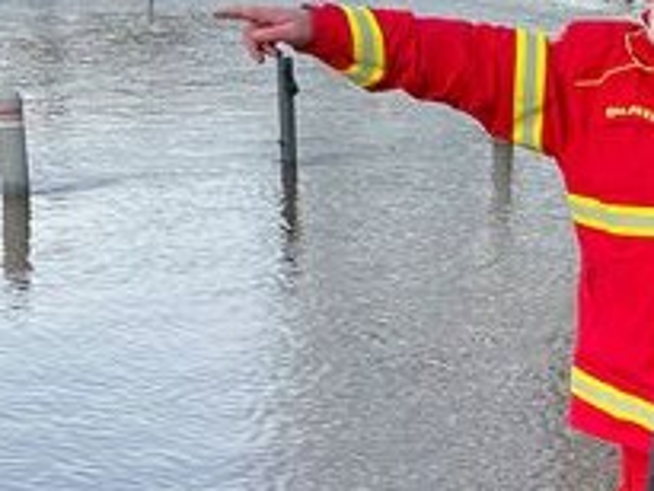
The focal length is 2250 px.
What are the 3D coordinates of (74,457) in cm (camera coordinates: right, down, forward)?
(-89, 75, 793)

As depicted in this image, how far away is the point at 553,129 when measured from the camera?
4.45 m

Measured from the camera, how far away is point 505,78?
14.5 ft

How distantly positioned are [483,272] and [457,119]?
21.5 feet

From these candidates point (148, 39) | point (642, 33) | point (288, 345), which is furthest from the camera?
point (148, 39)

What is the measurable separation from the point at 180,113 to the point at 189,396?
975 cm

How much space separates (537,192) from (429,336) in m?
4.31

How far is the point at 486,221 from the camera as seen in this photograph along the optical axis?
1309 centimetres

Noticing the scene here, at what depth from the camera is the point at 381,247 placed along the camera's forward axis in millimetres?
12106

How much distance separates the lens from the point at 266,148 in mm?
16109

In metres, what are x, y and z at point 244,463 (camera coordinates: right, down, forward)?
(-0.29, 0.77, 7.89)

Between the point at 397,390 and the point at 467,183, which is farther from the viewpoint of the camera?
the point at 467,183

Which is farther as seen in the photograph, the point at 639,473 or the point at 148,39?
the point at 148,39

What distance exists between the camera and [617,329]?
14.4 feet

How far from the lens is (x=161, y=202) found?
13.6 m

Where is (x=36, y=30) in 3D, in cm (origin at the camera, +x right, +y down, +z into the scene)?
(-358, -265, 2750)

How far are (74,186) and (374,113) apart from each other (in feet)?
15.1

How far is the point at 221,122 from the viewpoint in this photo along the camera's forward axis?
698 inches

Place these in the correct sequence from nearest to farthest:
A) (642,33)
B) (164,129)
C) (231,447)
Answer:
(642,33)
(231,447)
(164,129)

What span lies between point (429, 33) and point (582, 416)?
0.81 metres

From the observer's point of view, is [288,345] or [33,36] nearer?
[288,345]

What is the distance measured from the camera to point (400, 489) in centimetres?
761

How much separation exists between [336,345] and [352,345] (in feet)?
0.23
